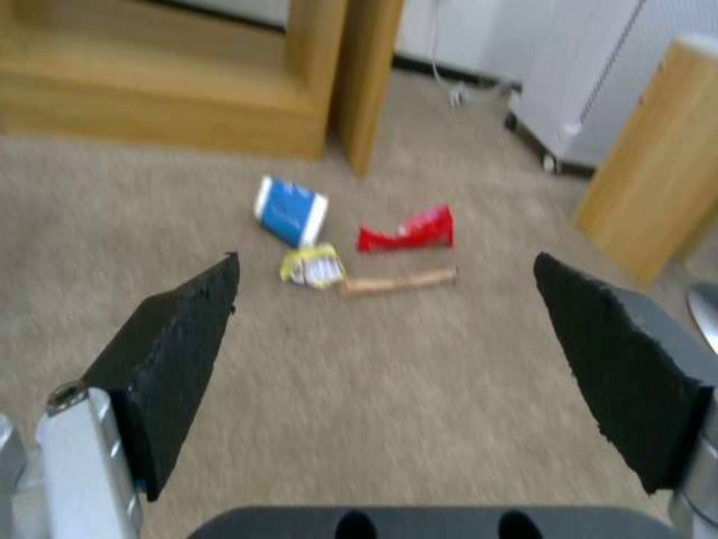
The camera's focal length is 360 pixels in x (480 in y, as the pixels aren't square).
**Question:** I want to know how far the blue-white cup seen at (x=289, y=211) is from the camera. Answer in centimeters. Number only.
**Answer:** 65.7

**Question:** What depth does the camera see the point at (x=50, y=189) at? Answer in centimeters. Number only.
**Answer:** 60.7

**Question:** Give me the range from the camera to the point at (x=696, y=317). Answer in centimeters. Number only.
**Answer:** 101.2

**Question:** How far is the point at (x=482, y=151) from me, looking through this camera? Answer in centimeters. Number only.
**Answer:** 129.4

